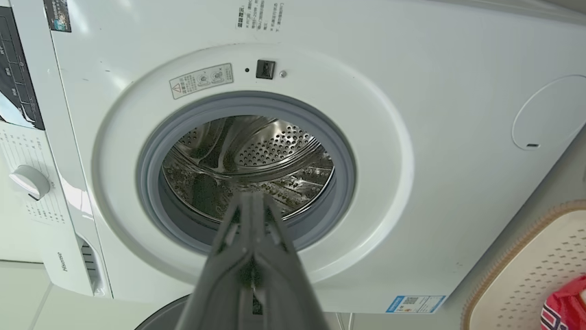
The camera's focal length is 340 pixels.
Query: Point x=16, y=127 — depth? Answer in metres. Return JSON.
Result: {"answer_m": 0.419}
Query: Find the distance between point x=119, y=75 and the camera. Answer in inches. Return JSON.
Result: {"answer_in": 15.1}
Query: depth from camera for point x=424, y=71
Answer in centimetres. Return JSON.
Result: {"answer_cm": 43.5}
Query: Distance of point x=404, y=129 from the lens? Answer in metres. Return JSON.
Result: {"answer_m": 0.482}
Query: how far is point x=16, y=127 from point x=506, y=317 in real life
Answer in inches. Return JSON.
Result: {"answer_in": 30.1}
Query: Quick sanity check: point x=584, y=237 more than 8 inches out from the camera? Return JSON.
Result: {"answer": true}
